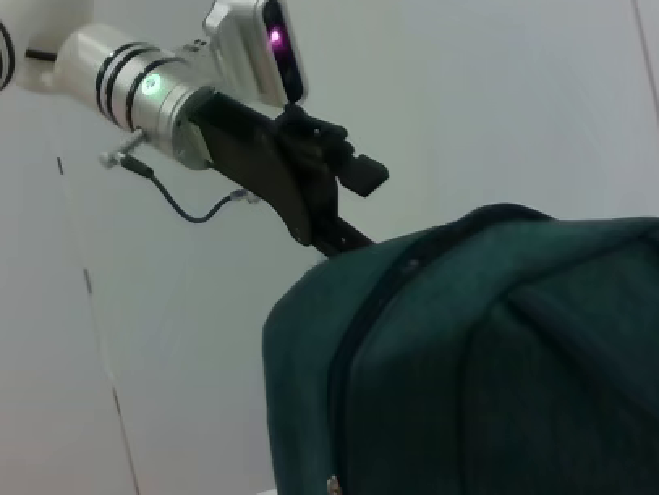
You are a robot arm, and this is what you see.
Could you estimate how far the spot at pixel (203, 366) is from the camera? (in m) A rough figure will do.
~1.3 meters

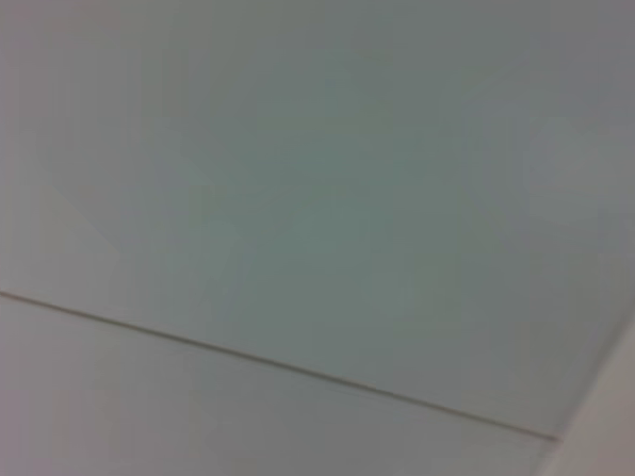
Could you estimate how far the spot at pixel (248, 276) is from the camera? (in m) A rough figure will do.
~0.4 meters

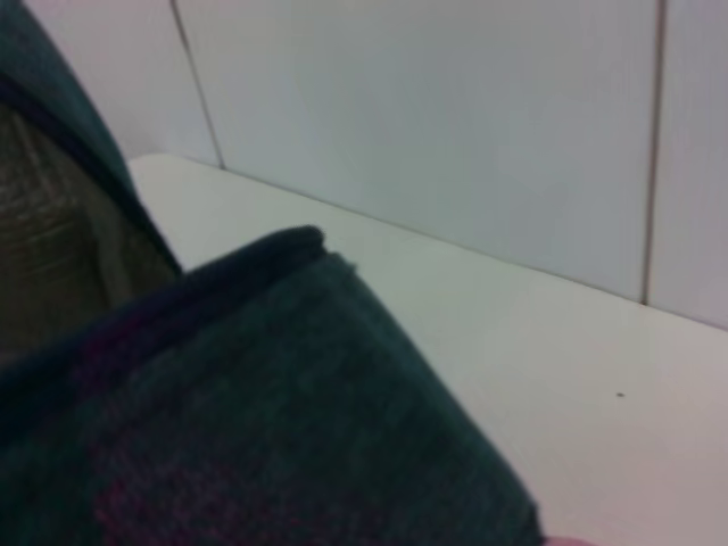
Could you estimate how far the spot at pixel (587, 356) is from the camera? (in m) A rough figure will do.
~0.3 meters

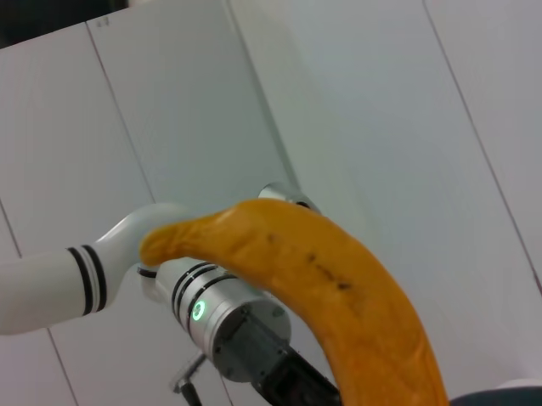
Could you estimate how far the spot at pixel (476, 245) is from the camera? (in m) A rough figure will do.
~0.6 meters

